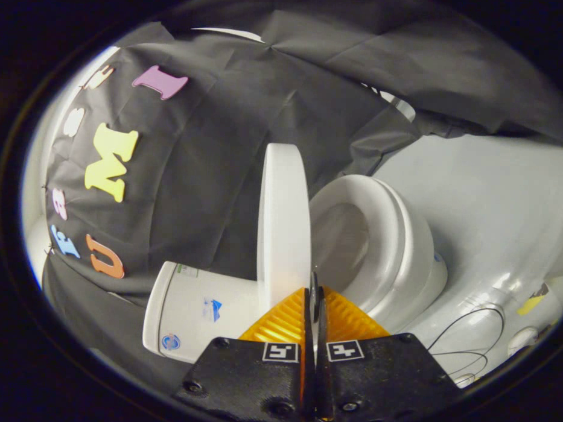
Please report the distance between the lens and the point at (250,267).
Roughly 122.2 cm from the viewpoint.

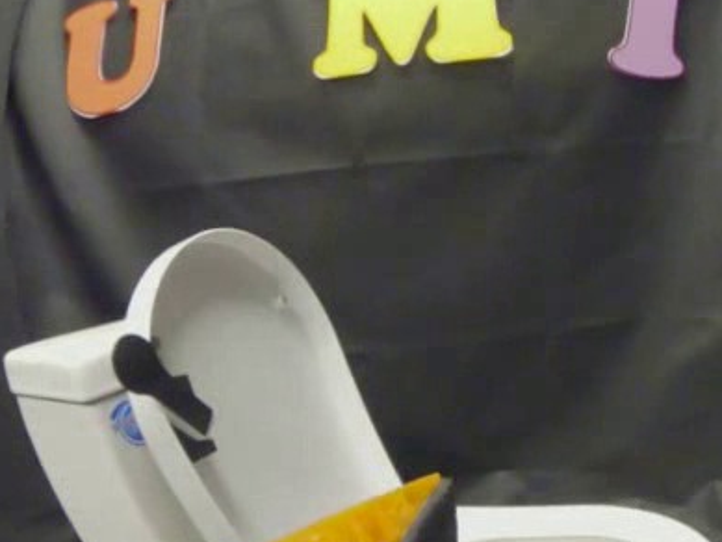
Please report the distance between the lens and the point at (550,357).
Roughly 118.0 cm from the viewpoint.

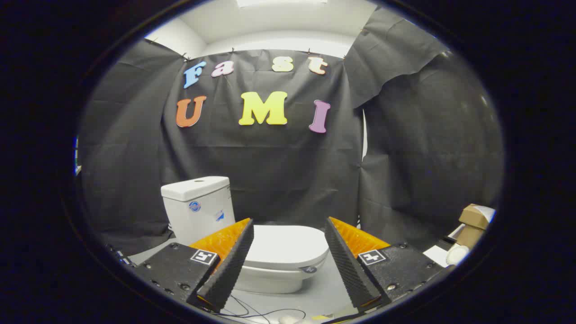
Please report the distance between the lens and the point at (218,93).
Roughly 101.8 cm from the viewpoint.

